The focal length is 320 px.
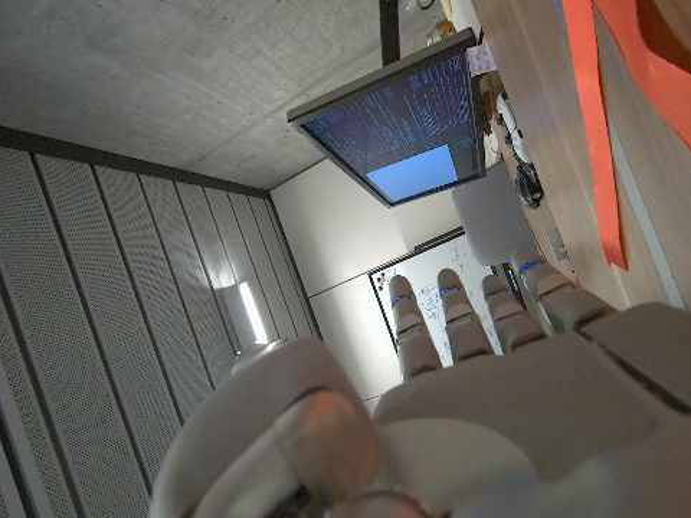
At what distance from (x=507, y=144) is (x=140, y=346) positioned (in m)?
1.551

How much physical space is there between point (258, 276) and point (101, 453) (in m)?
1.208

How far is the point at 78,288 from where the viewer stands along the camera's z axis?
1358 millimetres

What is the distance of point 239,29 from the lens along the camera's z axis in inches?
51.50

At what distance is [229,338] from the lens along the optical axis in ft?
6.062

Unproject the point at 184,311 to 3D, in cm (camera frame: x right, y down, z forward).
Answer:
(-76.8, 24.3, 169.3)

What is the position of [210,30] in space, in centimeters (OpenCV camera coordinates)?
(-47.0, -75.4, 127.7)

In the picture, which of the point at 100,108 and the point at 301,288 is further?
the point at 301,288

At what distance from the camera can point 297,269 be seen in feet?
8.786

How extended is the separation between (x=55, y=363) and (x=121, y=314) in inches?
10.80

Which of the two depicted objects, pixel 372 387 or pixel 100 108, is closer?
pixel 100 108

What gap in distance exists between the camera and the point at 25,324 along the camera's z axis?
1.185m

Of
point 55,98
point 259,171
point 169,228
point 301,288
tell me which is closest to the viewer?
point 55,98

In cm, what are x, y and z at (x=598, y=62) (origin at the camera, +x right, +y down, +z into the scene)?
(17.9, -12.8, 20.8)

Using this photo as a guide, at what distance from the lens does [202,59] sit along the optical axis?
1.386m

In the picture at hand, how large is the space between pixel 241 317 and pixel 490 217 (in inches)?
57.31

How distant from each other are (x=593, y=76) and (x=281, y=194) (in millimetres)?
2615

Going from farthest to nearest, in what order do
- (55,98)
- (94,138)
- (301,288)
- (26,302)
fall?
(301,288) > (94,138) > (55,98) > (26,302)

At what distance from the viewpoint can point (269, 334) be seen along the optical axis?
2.134 meters

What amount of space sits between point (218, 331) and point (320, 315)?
3.065ft

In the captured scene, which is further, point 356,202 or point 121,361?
point 356,202

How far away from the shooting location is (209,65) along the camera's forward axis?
4.666 ft

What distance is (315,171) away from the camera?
2603mm
